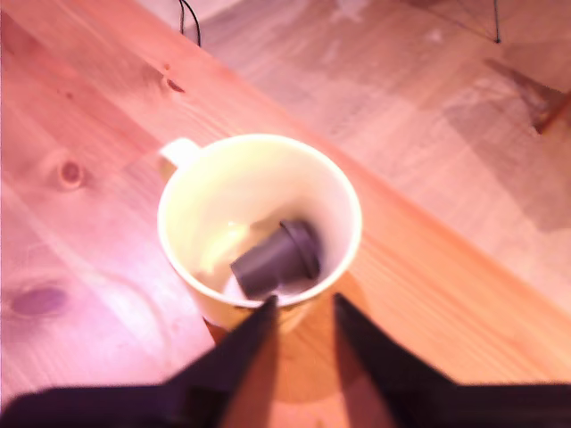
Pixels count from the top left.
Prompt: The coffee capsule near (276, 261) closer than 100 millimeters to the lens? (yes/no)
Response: no

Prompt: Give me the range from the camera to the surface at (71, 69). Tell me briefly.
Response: Depth: 293 millimeters.

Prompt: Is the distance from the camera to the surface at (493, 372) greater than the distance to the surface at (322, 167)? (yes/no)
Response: yes

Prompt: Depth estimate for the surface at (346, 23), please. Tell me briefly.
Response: 1521 millimeters from the camera.

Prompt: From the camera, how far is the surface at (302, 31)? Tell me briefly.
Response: It's 1464 millimeters away.

